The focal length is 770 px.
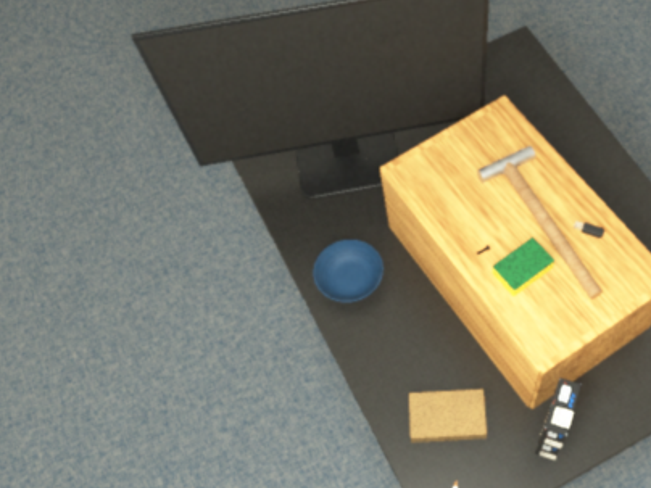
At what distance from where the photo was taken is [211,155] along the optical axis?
64.72 inches

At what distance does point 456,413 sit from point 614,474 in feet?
2.860

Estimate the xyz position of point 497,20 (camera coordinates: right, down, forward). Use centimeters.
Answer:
(62.4, -81.8, 280.6)

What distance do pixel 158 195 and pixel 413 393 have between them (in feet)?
4.869

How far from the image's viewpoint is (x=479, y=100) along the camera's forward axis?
62.35 inches

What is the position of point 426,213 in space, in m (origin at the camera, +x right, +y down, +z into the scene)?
(0.181, -0.056, 1.386)

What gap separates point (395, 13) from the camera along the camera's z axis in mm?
1357

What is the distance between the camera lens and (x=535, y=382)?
126.3 cm

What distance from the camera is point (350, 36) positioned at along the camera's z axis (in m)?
1.393

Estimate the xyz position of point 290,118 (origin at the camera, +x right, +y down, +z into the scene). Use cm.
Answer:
(-6.6, -24.7, 156.9)

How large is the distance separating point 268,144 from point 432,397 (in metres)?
0.621

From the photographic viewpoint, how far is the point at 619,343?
1.383m

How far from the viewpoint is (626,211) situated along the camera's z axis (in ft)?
5.100

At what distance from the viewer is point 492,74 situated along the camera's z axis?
69.89 inches

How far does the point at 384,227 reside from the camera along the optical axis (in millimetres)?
1624
